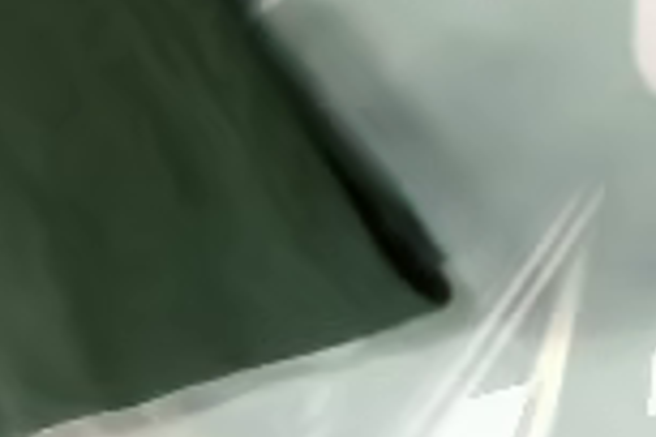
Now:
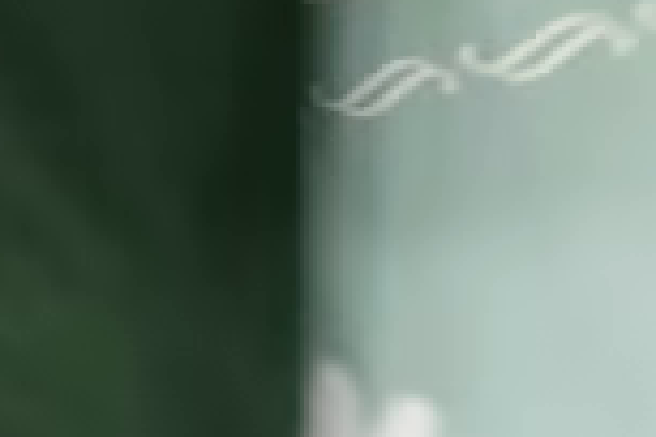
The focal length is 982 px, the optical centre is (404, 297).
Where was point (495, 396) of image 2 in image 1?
out of view
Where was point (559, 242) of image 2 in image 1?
out of view
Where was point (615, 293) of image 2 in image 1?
out of view
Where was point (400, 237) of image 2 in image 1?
out of view
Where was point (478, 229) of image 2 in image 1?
out of view
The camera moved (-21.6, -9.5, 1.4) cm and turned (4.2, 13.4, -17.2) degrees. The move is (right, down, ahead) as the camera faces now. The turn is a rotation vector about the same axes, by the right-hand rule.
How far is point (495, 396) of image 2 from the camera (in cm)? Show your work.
Same point in image 1: out of view, so can't triangulate
Depth ≈ 22.3 cm
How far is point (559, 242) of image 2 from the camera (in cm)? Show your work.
Same point in image 1: out of view, so can't triangulate
Depth ≈ 20.0 cm
